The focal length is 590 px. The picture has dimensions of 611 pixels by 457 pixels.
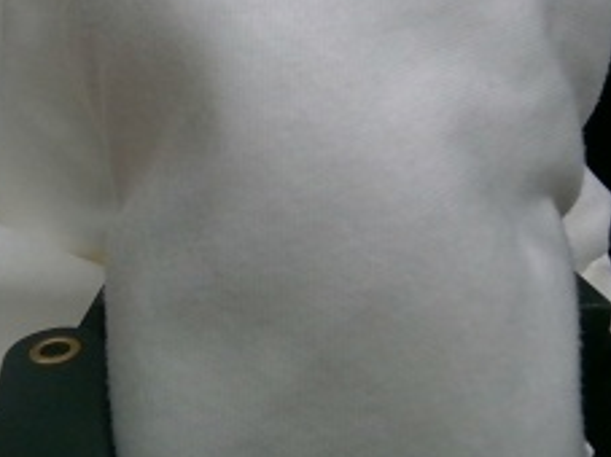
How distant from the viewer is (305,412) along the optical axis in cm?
5.9

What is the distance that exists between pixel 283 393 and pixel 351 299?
0.039 ft

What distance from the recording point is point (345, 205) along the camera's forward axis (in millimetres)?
57

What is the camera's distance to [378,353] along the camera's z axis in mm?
57

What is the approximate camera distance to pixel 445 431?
0.057 m

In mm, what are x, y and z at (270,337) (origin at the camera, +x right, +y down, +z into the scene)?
(-4, 11, 59)

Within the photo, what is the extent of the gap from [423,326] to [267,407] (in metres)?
0.018

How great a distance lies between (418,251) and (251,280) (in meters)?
0.017

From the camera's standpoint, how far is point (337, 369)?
0.190 ft

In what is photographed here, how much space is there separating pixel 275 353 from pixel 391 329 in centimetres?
1.2

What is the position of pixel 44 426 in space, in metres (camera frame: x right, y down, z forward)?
(-0.029, 0.022, 0.064)

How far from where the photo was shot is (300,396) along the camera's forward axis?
5.9cm

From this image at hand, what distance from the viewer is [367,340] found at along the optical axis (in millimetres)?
57

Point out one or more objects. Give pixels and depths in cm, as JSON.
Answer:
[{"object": "white fabric", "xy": [337, 224], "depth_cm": 5.7}]

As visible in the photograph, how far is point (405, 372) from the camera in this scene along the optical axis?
57 mm
